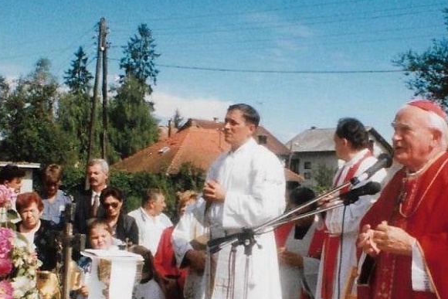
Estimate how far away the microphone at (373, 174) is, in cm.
423.4
